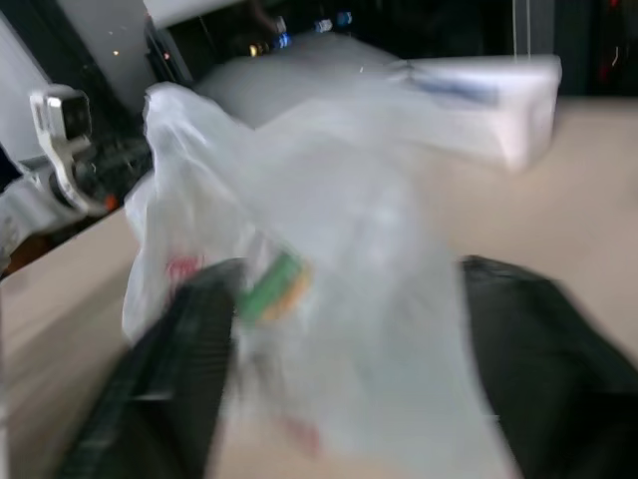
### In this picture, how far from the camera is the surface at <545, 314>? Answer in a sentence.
In camera coordinates, the surface at <545, 314> has a depth of 69mm.

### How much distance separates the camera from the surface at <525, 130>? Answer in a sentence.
The distance between the lens and the surface at <525, 130> is 404mm.

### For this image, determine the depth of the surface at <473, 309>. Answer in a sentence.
The image puts the surface at <473, 309> at a depth of 91mm.

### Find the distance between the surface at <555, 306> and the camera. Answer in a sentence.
Looking through the camera, the surface at <555, 306> is about 70mm away.

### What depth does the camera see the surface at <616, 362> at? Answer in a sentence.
In this image, the depth of the surface at <616, 362> is roughly 62mm.

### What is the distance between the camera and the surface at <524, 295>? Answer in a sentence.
From the viewpoint of this photo, the surface at <524, 295> is 74mm away.

